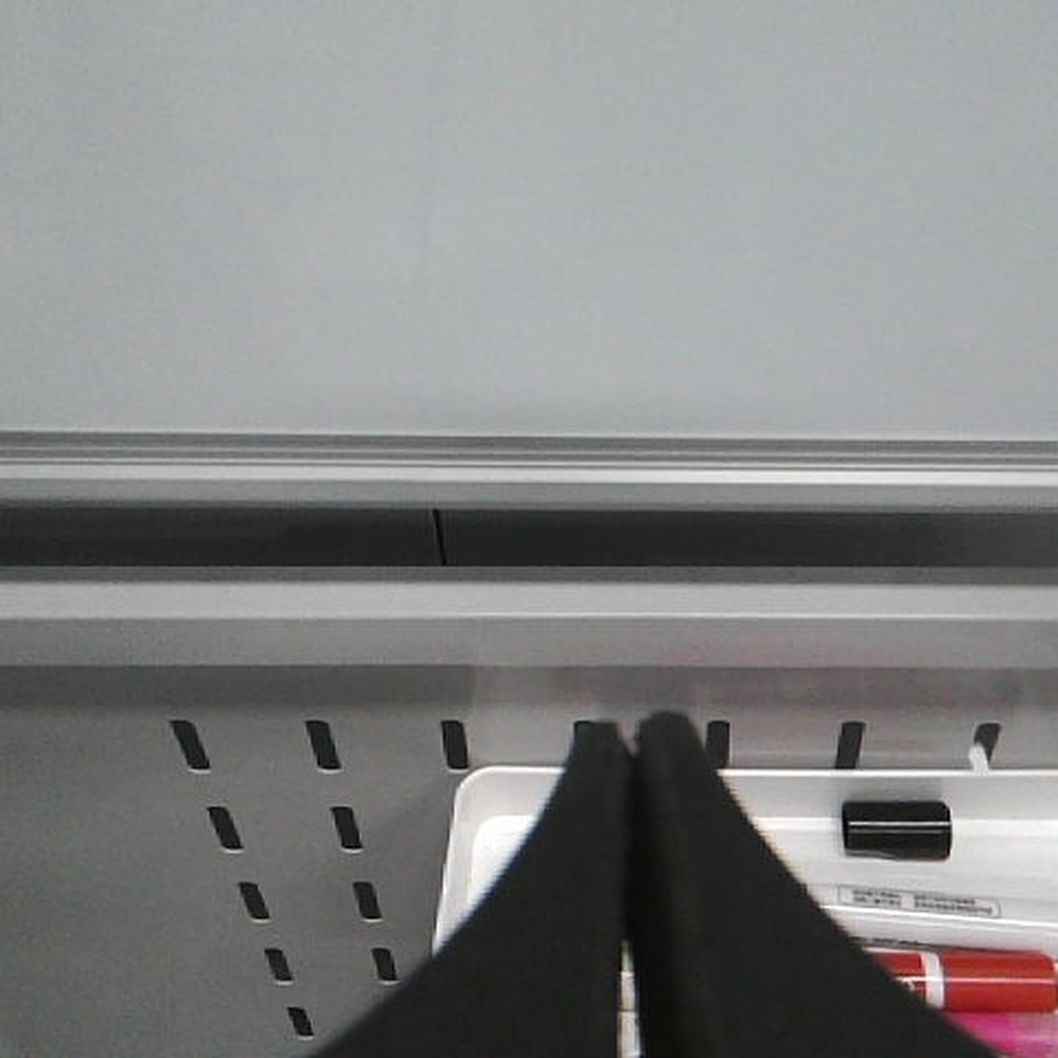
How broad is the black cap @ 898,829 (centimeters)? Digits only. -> 2
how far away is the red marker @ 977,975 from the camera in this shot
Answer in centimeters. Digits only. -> 29
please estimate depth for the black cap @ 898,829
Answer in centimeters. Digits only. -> 32
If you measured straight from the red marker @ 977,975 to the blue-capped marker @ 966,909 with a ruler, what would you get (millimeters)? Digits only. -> 21
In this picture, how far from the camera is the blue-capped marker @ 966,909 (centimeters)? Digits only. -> 30
